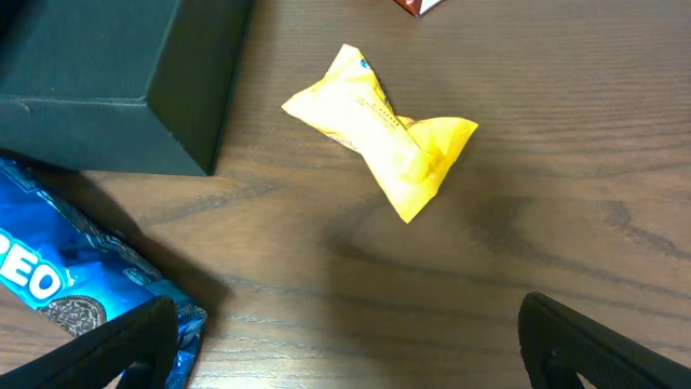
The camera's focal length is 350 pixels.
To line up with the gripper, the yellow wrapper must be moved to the left in this image.
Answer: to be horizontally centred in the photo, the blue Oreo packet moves right.
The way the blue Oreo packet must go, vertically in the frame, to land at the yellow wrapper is up.
